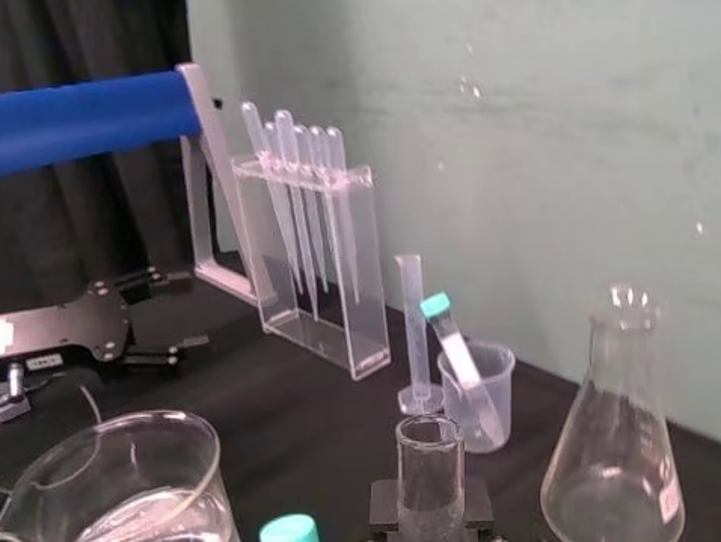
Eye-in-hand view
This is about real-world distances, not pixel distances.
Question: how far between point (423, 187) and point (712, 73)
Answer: The distance is about 485 mm.

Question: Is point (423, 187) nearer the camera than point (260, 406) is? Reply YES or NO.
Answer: NO

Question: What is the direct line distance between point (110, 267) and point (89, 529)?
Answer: Roughly 901 mm.

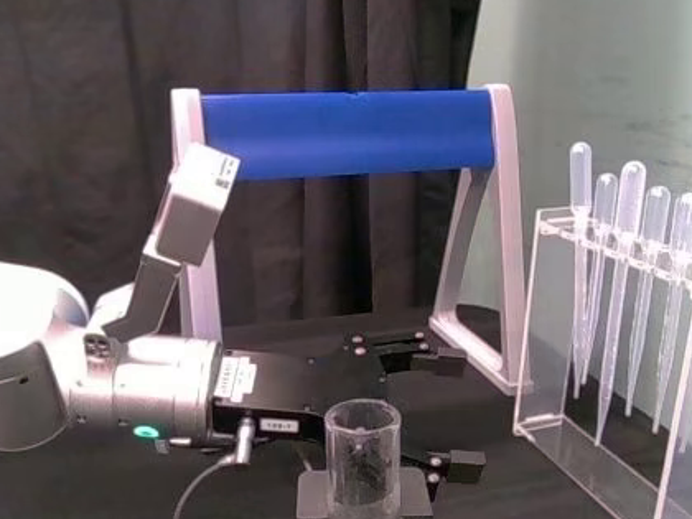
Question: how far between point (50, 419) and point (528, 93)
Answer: The distance is about 1078 mm.

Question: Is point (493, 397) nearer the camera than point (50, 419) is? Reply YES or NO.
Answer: NO

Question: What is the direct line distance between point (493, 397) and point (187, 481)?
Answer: Roughly 286 mm.

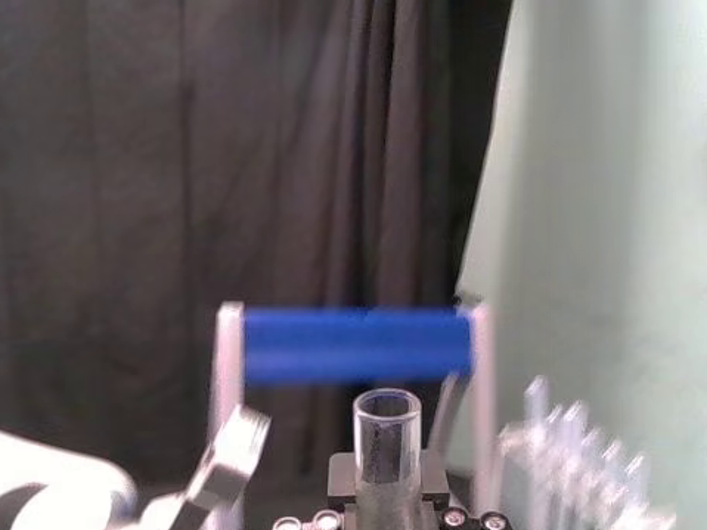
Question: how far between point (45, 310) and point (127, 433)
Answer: The distance is about 246 mm.

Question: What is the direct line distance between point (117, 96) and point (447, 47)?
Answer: Roughly 535 mm.

